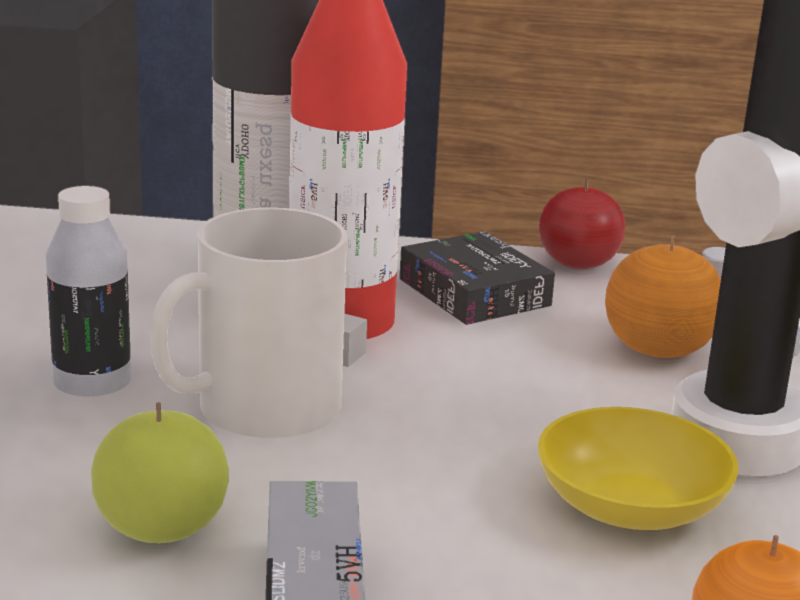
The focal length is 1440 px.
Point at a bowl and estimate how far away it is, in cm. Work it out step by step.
Location: (637, 466)
Opposite edges: (543, 468), (737, 468)
Size in the image = 737 - 543 = 194 px
Physical size ≈ 10.8 cm
Depth = focal length * physical size / size in the image = 1440 * 10.8 / 194 = 80.2 cm
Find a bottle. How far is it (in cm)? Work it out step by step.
Location: (88, 297)
Opposite edges: (83, 186), (92, 395)
Size in the image = sqrt((92 - 83)^2 + (395 - 186)^2) = 209 px
Physical size ≈ 13.1 cm
Depth = focal length * physical size / size in the image = 1440 * 13.1 / 209 = 90.3 cm
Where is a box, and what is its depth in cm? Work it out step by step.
Location: (476, 277)
Opposite edges: (414, 289), (542, 265)
Size in the image = sqrt((542 - 414)^2 + (289 - 265)^2) = 130 px
Physical size ≈ 9.6 cm
Depth = focal length * physical size / size in the image = 1440 * 9.6 / 130 = 106.3 cm
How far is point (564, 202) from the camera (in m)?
1.100
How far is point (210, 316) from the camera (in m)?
0.847
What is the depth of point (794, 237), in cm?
79.8
